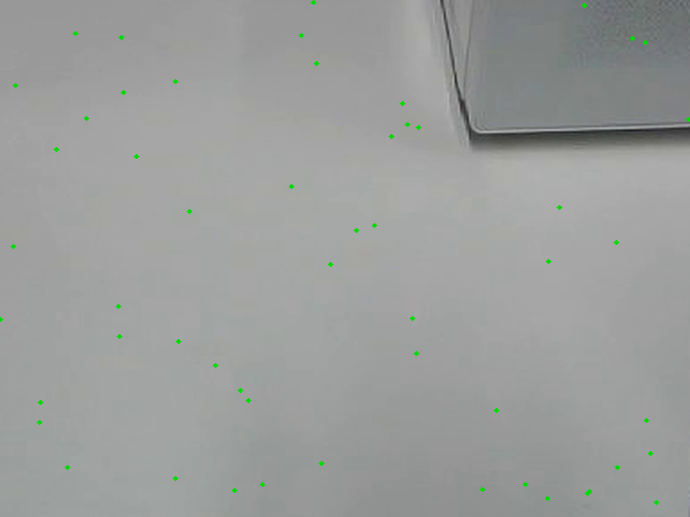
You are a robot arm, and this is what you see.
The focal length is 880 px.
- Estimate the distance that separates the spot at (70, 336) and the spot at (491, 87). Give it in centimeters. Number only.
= 24.4
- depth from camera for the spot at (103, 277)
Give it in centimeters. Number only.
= 44.8
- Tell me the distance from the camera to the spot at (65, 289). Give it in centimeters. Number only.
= 44.4
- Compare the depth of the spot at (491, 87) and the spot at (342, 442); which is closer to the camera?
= spot at (342, 442)
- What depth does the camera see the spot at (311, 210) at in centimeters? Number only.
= 46.8
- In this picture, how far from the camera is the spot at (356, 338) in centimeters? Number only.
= 41.1
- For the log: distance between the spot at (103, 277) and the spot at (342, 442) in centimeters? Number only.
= 15.6
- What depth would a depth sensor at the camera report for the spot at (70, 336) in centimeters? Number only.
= 42.5
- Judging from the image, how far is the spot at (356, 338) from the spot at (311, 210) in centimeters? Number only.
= 8.8
